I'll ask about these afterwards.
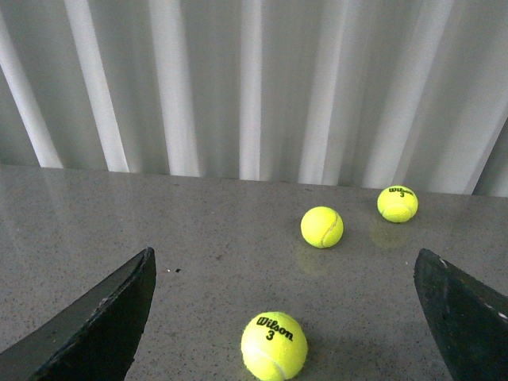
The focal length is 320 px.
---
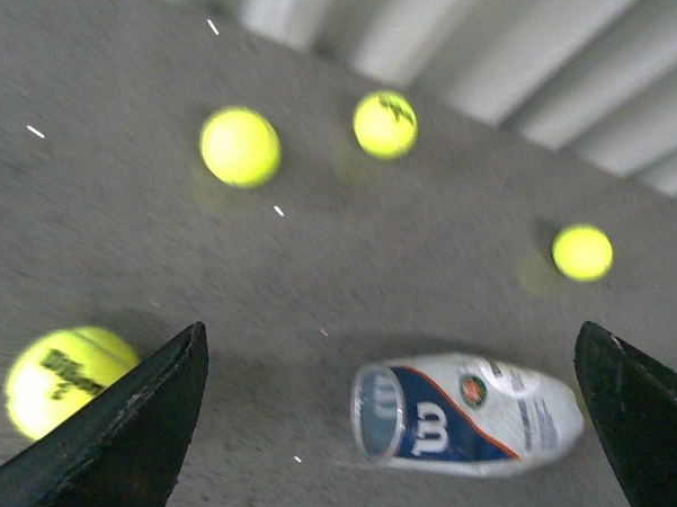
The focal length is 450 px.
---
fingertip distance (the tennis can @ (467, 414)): 27.3 centimetres.
